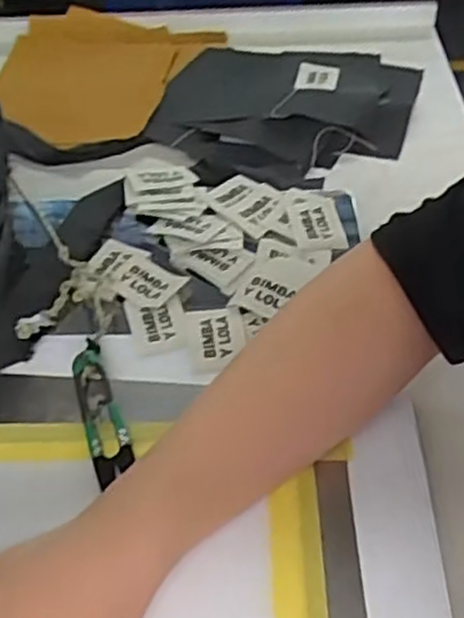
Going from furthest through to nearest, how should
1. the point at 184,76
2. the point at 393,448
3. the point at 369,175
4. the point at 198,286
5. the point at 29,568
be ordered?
the point at 184,76, the point at 369,175, the point at 198,286, the point at 393,448, the point at 29,568

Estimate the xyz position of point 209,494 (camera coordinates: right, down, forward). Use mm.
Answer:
(-10, 85, 346)

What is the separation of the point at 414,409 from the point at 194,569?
0.518 feet

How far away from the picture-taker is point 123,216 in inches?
21.22

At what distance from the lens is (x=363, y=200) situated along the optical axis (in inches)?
24.26

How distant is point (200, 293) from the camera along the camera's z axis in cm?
48.9

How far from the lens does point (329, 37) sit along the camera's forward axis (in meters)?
0.752

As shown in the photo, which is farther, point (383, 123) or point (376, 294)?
point (383, 123)

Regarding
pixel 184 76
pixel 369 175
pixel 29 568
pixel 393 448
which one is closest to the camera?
pixel 29 568

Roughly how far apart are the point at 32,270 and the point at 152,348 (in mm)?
105

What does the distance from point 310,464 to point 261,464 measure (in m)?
0.032

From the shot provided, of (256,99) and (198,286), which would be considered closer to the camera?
(198,286)

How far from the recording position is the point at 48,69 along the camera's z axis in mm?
711

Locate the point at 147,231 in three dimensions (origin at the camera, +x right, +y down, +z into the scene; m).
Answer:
(-0.059, -0.054, 0.531)

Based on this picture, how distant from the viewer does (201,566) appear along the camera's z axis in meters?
0.357

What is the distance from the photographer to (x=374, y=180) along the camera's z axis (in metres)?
0.619

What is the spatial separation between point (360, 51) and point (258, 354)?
18.99 inches

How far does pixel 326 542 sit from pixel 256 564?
37mm

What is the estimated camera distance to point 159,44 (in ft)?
2.466

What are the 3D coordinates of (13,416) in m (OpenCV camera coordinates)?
(-0.123, 0.060, 0.420)

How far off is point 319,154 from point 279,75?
0.405 ft

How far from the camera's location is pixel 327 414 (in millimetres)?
379

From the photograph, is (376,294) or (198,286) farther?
(198,286)
